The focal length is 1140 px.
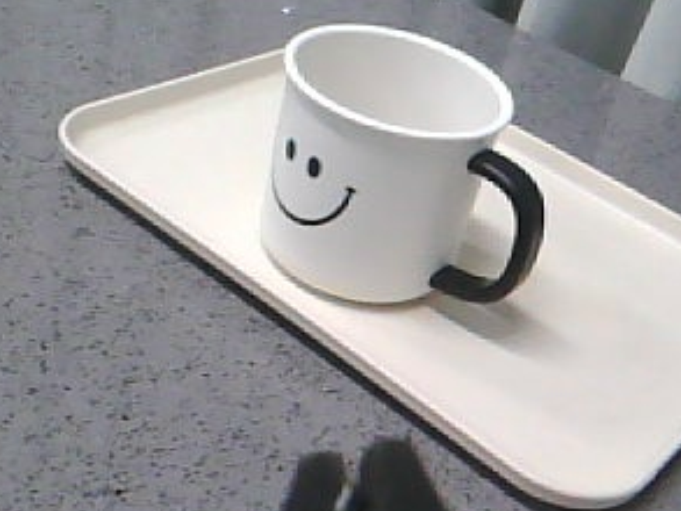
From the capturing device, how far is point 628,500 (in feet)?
1.36

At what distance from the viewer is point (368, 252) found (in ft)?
1.48

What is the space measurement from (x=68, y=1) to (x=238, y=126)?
0.16m

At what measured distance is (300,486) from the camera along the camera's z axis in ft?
0.34

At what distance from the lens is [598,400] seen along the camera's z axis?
1.488 feet

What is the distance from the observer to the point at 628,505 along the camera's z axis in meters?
0.41

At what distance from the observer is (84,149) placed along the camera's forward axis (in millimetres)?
528

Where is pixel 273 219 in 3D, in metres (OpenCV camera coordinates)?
(-0.028, -0.015, 0.473)

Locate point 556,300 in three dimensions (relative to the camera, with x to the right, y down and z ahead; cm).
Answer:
(9.6, 2.0, 50.6)

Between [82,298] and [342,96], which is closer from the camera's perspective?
[82,298]

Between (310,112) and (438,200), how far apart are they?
0.198 ft

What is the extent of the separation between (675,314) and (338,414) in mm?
180

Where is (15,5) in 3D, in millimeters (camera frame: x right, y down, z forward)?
(-183, -141, 643)

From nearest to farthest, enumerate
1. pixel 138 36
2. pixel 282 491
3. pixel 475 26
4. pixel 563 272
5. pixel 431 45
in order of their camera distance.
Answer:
1. pixel 282 491
2. pixel 431 45
3. pixel 563 272
4. pixel 138 36
5. pixel 475 26

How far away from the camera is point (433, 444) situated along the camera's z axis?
0.42m

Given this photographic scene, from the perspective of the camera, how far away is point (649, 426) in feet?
1.47

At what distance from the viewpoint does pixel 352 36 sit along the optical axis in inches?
19.05

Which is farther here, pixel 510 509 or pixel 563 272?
pixel 563 272

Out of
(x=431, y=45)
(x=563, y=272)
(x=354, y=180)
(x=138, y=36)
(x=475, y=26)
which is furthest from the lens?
(x=475, y=26)

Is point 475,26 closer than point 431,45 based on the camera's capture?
No

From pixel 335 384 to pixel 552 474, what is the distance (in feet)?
0.28

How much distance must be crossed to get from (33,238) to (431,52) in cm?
18.4

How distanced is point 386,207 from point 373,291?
42mm
